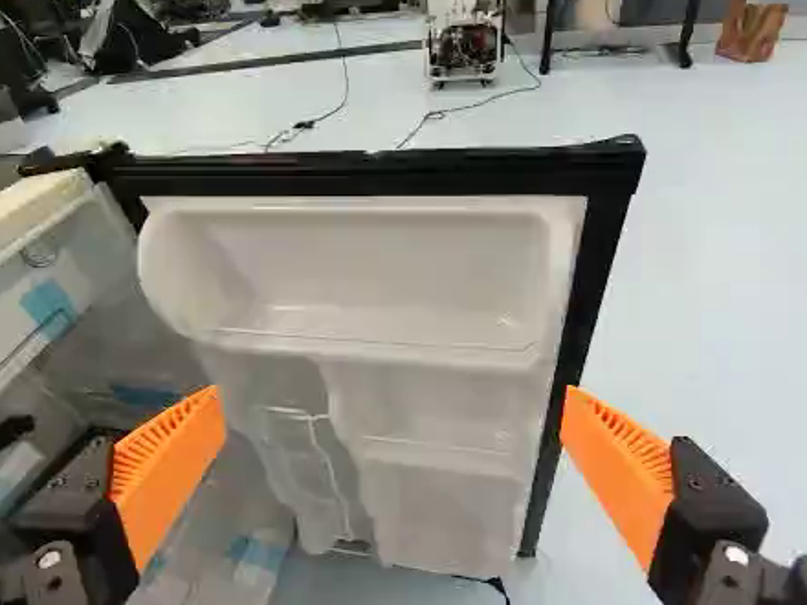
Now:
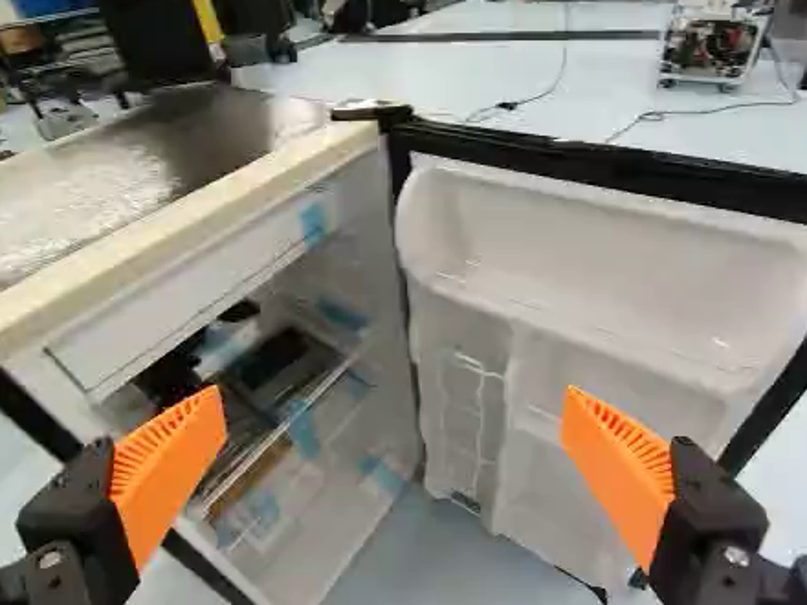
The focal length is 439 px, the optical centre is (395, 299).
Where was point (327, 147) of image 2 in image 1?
[13, 211]
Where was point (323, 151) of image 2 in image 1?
[8, 216]
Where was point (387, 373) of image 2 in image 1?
hidden
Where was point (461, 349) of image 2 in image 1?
[274, 401]
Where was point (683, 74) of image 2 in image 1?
[449, 75]
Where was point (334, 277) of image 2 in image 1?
[118, 358]
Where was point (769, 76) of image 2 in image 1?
[515, 67]
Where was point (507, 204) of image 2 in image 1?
[268, 234]
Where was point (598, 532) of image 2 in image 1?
[476, 527]
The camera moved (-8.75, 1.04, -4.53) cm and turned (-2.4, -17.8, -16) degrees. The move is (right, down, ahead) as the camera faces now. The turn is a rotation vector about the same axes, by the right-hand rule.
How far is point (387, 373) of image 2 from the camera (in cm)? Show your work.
In image 1: hidden, so can't triangulate
Estimated depth ≈ 82.9 cm
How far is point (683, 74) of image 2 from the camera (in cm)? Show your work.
In image 1: (449, 75)
Lens distortion: small
With the camera's turn undone = (449, 75) rotated by (2.4, 17.8, 16) degrees = (674, 71)
Disparity in x = 674 - 683 = -9 px, too small to triangulate
Estimated depth ≈ 274.3 cm
